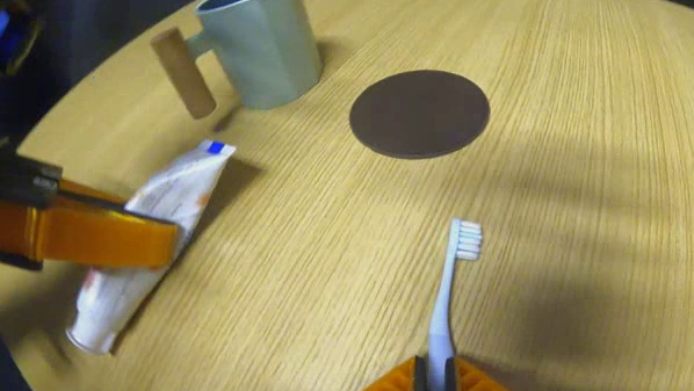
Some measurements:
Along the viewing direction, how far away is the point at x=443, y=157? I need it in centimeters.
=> 19.4cm.
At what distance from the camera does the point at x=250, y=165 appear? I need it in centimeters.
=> 22.9cm.
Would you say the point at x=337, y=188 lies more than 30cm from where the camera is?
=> Nope.
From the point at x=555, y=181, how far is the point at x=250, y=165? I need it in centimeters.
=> 17.8cm.
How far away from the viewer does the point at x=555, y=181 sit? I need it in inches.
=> 6.6in.
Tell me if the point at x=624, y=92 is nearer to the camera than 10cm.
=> Nope.
